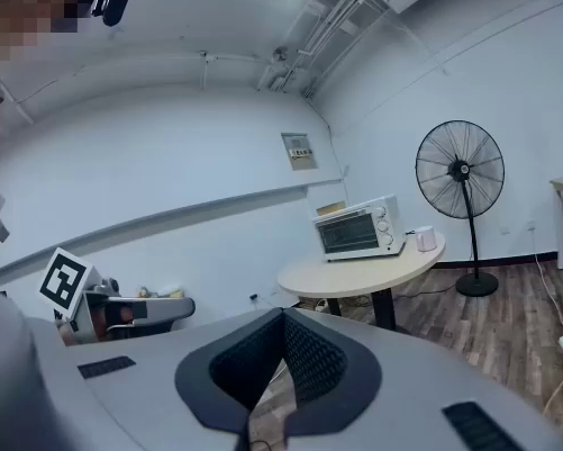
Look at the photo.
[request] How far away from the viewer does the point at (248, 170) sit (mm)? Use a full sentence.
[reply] Measured from the camera, the point at (248, 170) is 1780 millimetres away.
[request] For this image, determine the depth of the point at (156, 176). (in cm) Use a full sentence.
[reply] The distance from the camera to the point at (156, 176) is 136.8 centimetres.
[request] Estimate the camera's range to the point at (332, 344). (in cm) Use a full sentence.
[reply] The depth of the point at (332, 344) is 6.9 centimetres.
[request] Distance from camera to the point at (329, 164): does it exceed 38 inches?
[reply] Yes
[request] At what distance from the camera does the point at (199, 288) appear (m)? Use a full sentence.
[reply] The point at (199, 288) is at a depth of 1.488 metres.
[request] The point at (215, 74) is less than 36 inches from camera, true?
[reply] No
